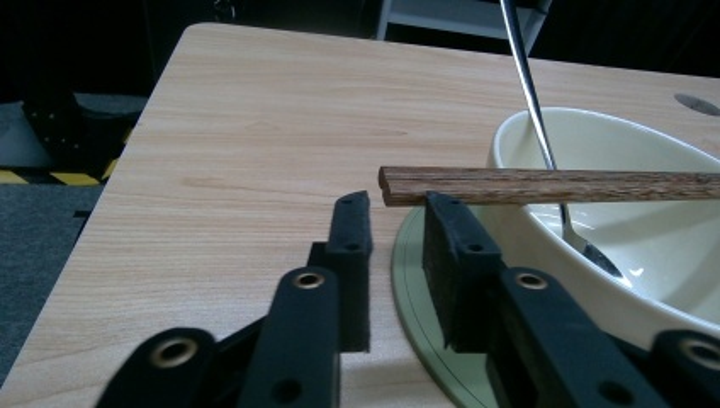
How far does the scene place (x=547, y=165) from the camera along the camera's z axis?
6.60 inches

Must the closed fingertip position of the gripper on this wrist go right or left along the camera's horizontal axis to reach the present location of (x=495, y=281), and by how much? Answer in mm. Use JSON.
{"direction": "right", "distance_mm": 17}

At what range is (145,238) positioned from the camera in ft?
0.549

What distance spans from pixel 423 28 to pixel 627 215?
5.801 feet

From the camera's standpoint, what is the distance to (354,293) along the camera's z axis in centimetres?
7.6

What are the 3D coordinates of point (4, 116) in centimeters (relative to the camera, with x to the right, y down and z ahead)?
(-106.2, -26.2, 109.4)

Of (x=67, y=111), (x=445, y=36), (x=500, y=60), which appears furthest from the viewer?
(x=445, y=36)

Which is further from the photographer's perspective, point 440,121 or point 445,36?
point 445,36

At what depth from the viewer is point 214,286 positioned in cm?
15.7

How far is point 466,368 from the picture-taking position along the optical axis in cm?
14.5

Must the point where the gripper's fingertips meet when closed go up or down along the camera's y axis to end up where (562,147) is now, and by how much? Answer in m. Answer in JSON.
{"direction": "up", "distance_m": 0.037}

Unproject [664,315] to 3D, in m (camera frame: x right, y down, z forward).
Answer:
(0.069, 0.025, 0.083)

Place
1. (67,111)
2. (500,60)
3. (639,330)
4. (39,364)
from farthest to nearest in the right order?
(67,111)
(500,60)
(39,364)
(639,330)

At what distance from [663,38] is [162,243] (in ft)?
8.431

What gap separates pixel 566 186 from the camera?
12.1 cm

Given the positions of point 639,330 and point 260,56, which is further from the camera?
point 260,56

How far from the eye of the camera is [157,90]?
9.95 inches

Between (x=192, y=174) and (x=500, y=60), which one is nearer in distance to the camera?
(x=192, y=174)

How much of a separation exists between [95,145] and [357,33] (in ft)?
3.560

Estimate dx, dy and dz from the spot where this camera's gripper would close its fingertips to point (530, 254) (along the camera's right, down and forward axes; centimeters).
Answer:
(4.1, 0.7, -0.4)

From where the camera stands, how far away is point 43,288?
2.540 ft

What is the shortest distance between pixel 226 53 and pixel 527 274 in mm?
314

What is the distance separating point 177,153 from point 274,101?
0.279ft

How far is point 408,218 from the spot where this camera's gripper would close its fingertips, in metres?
0.088

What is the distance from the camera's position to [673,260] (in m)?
0.171

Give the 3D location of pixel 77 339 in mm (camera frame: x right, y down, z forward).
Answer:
(-102, 49, 132)

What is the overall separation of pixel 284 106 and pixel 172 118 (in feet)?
0.244
